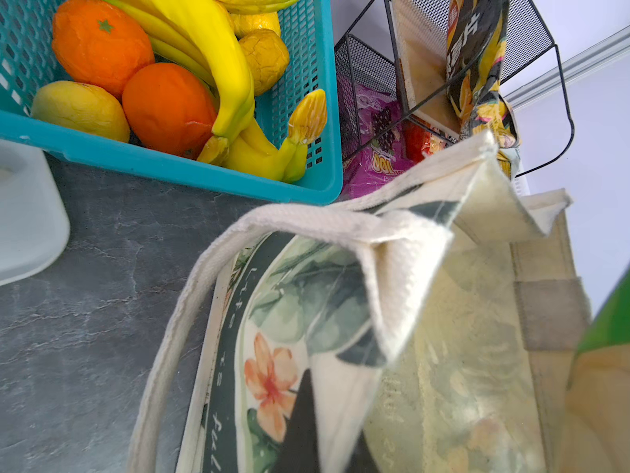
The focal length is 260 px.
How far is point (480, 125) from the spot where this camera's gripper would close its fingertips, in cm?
20.5

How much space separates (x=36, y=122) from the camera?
13.9 centimetres

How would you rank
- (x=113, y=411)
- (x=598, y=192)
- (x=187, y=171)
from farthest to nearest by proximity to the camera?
1. (x=598, y=192)
2. (x=113, y=411)
3. (x=187, y=171)

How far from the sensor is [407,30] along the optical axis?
11.20 inches

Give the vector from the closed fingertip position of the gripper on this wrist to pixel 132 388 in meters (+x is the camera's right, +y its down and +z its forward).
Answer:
(-0.150, 0.067, 0.126)

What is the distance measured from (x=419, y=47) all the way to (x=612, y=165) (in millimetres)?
599

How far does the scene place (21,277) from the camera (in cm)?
19.1

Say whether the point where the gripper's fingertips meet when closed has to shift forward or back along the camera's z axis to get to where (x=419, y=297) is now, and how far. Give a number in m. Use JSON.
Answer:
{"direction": "back", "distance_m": 0.029}

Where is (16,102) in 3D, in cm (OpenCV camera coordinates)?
(-20.1, -8.4, 17.9)

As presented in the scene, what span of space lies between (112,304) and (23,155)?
4.88 inches

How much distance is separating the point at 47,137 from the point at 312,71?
25.7 centimetres

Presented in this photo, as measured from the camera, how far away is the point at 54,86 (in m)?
0.188

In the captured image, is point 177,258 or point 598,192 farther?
point 598,192

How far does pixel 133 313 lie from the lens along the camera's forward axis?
23.1cm

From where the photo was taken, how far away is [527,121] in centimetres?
69.2

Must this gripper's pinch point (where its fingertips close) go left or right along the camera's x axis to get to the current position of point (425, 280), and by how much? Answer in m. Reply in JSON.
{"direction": "right", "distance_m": 0.028}

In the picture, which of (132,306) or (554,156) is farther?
(554,156)

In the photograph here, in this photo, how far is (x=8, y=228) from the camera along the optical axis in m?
0.192

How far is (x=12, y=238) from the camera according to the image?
0.193 metres

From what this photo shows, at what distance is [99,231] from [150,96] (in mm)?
115

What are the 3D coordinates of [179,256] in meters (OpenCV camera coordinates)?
(-0.132, 0.018, 0.262)

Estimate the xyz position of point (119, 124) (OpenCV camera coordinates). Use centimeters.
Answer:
(-15.4, -8.3, 20.9)

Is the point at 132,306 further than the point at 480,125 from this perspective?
Yes

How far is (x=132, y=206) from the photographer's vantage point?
24.7cm

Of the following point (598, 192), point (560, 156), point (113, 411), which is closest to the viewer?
point (113, 411)

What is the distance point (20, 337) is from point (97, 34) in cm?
21.8

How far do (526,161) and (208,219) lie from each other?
80.1 cm
